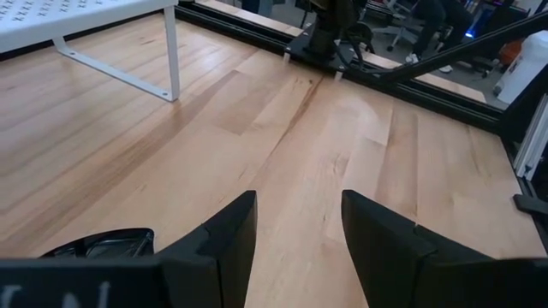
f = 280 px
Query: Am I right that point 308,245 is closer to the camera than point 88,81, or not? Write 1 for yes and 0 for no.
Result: 1
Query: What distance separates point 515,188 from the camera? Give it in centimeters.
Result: 40.0
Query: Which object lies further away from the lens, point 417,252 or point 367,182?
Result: point 367,182
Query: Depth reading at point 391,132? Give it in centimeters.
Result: 44.7
